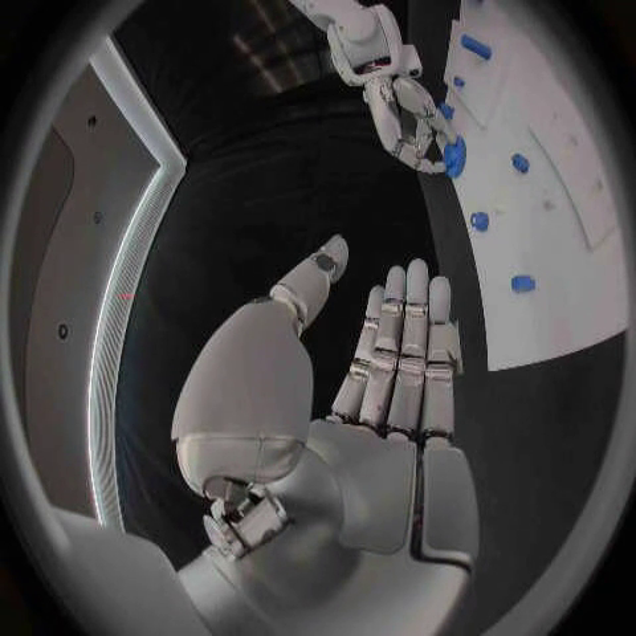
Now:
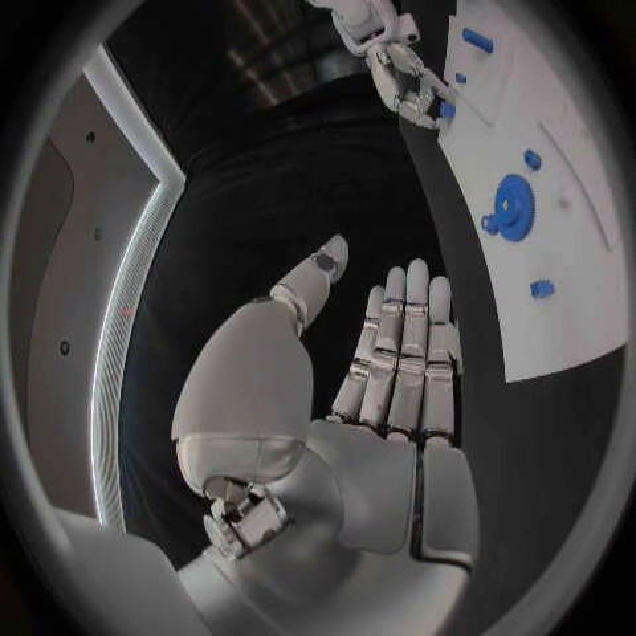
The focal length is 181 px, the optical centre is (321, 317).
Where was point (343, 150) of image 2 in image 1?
[345, 142]
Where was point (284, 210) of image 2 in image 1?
[284, 198]
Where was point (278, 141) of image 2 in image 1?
[280, 129]
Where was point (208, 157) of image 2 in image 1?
[209, 142]
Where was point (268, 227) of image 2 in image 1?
[268, 215]
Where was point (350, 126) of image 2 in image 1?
[353, 118]
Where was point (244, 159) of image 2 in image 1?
[245, 146]
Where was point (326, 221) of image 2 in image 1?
[326, 213]
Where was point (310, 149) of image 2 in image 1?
[312, 139]
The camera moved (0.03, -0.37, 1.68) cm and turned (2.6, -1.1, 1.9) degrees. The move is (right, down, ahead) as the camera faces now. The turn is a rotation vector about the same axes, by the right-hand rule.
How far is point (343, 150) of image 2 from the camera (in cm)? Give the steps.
Match in image 1: (345, 142)
Lens distortion: small
Without the rotation = (345, 142) rotated by (-2.6, 1.1, -1.9) degrees = (342, 156)
Disparity in y = 156 - 150 = 6 px, too small to triangulate
Depth ~ 95.1 cm
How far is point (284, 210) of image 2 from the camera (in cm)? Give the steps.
Match in image 1: (284, 198)
Lens distortion: too large to triangulate
Depth ~ 84.5 cm
